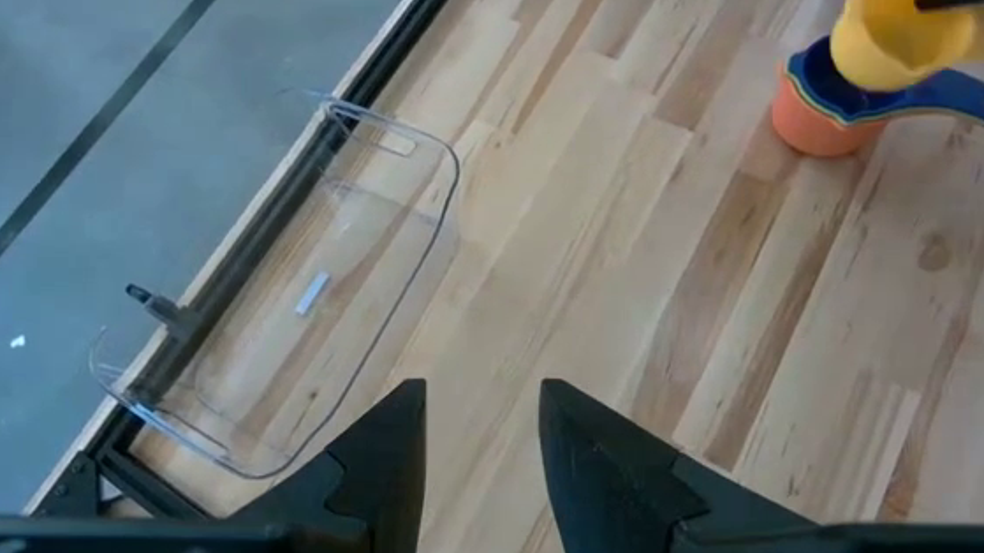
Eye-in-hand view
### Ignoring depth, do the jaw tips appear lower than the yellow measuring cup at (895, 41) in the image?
Yes

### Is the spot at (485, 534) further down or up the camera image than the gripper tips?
Down

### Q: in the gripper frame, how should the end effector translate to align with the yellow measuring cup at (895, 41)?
Right by 28.5 cm; up by 9.3 cm

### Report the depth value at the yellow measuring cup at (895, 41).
Approximately 36.6 cm

